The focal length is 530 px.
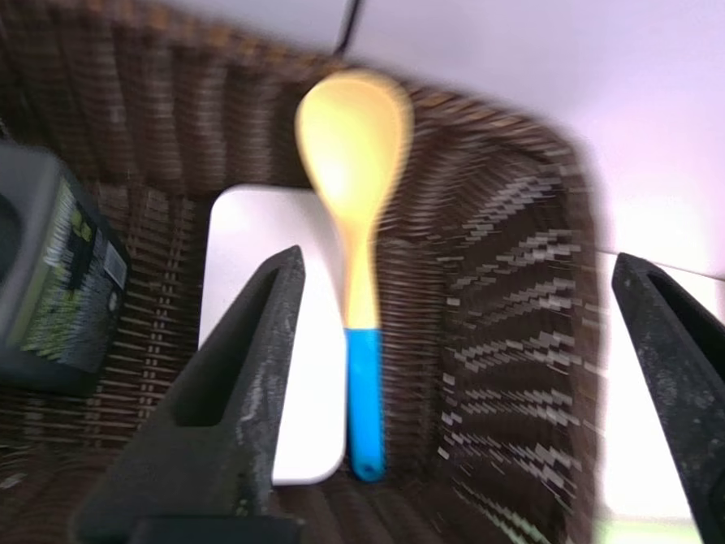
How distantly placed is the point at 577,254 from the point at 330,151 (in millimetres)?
113

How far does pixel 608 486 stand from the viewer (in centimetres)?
29.2

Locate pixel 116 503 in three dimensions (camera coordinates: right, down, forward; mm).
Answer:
(-34, 32, 75)

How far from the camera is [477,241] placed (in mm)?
275

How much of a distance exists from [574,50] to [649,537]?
27.3cm

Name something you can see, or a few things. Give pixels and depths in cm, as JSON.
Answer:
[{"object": "flat white case", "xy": [312, 386], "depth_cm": 24.2}]

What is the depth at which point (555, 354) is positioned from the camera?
8.22 inches

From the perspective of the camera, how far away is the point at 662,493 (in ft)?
0.974

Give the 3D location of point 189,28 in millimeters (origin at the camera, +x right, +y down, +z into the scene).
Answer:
(-64, -92, 205)

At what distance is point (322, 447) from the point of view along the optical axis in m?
0.238

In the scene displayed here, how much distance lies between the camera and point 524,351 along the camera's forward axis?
8.90 inches

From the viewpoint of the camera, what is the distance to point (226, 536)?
0.223 feet

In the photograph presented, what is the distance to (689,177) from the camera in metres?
0.260

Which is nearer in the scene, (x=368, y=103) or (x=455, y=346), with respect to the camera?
(x=368, y=103)

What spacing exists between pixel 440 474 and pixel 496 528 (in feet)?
0.172

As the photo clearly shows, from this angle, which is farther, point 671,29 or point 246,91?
point 246,91
